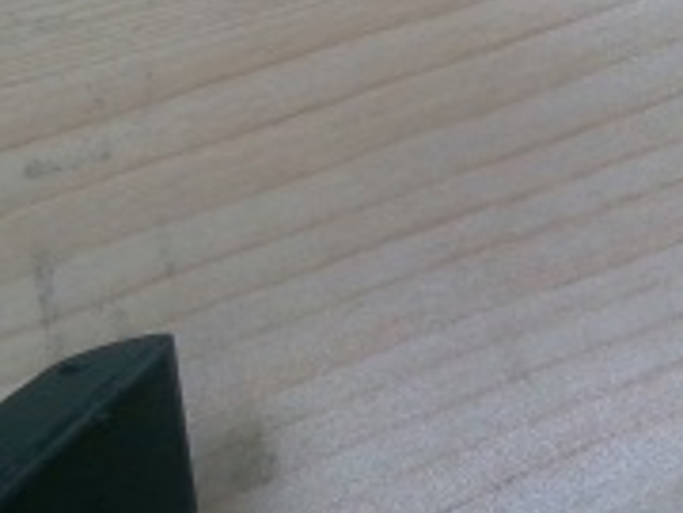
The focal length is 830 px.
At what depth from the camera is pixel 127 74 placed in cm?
13.8

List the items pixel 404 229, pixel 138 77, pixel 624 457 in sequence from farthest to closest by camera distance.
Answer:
pixel 138 77 > pixel 404 229 > pixel 624 457

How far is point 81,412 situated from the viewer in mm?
74

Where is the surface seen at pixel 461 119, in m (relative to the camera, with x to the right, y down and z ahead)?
(0.018, -0.020, 0.123)

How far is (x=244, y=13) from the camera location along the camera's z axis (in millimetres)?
141

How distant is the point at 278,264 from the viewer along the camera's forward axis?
0.382ft

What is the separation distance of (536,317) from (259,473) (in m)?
0.040

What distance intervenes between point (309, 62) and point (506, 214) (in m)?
0.041

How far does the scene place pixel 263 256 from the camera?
0.117 meters

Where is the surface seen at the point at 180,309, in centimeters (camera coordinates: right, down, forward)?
(-2.1, 0.7, 11.6)

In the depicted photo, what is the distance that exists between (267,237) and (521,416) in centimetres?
4.4

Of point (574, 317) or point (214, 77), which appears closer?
point (574, 317)

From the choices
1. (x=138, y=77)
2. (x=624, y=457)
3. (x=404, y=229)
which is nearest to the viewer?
(x=624, y=457)

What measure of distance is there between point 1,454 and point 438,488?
0.160 ft

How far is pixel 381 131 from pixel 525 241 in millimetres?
28

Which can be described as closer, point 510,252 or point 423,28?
point 510,252

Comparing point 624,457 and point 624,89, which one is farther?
point 624,89

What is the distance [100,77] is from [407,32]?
0.048m

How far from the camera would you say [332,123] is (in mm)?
127

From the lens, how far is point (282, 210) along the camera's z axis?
0.396 feet

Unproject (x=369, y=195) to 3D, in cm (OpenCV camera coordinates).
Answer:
(0.5, -0.9, 11.9)

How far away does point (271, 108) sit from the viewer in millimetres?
130

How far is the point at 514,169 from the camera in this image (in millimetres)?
118
